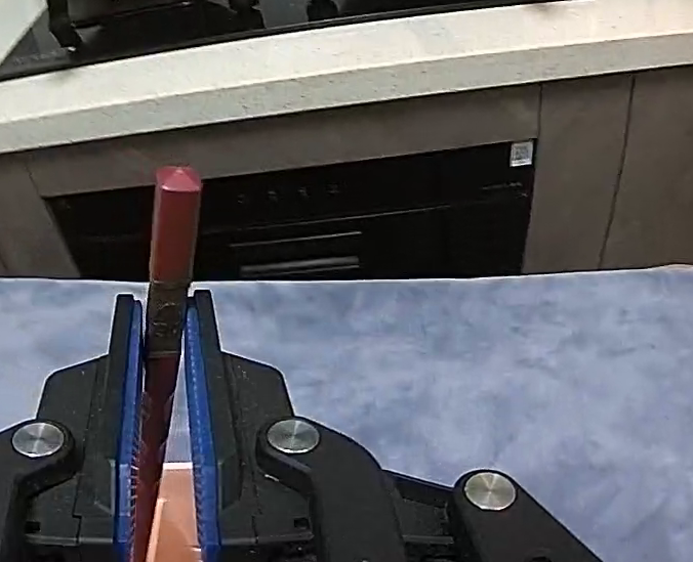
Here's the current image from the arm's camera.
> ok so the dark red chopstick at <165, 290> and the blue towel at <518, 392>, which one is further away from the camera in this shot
blue towel
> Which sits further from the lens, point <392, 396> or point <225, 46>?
point <225, 46>
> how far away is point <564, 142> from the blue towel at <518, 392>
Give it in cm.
41.2
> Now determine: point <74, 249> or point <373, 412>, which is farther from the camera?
point <74, 249>
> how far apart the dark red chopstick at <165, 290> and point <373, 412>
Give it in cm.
30.0
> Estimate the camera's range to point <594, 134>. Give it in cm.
69.5
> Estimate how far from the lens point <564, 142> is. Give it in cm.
70.1
